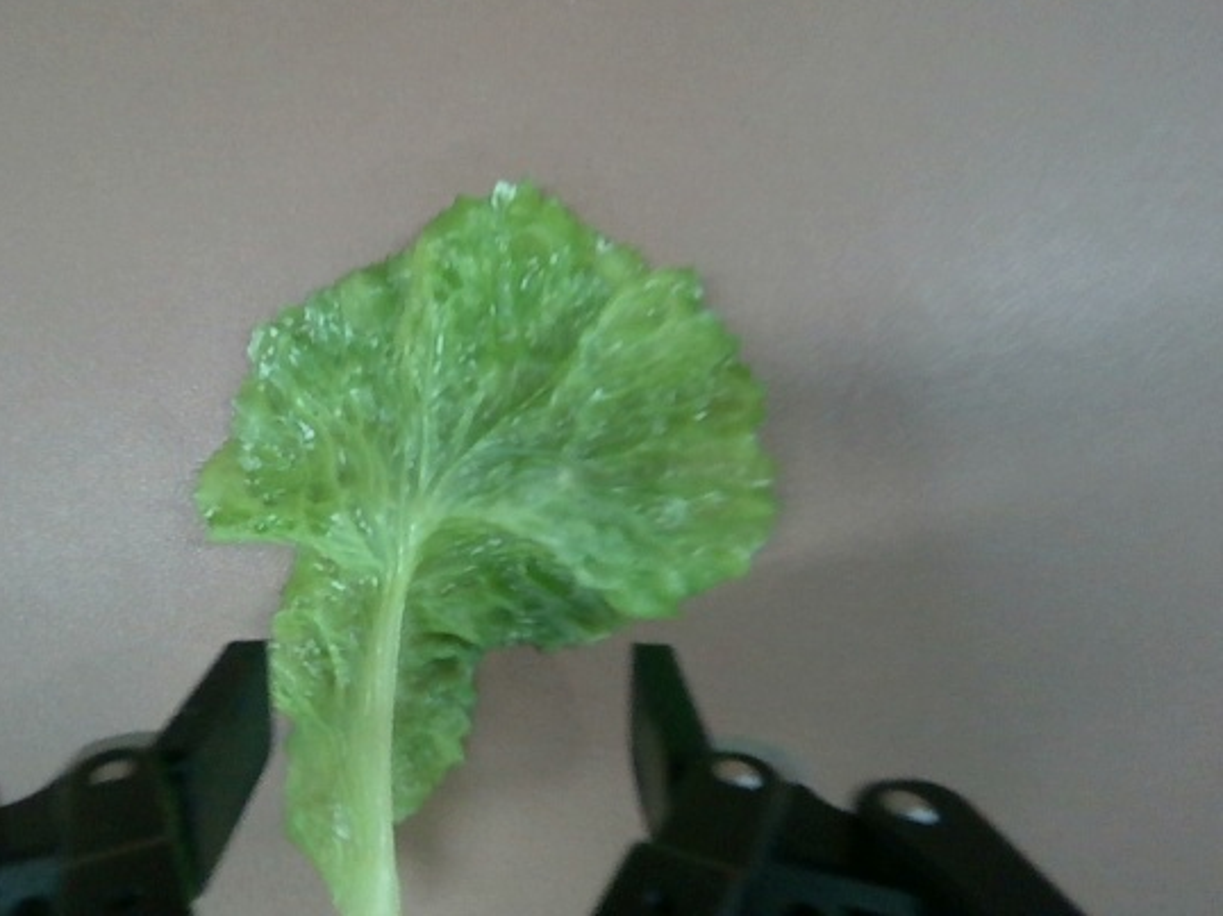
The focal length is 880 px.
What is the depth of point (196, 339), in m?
0.224
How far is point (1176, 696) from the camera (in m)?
0.216
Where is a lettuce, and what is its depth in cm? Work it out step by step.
Pixel: (498, 462)
Edge pixels: (255, 334), (565, 644)
Size in the image = sqrt((565 - 255)**2 + (644 - 334)**2) = 438 px
Physical size ~ 10.9 cm
Depth = focal length * physical size / size in the image = 880 * 10.9 / 438 = 21.9 cm
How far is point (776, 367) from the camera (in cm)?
22.3
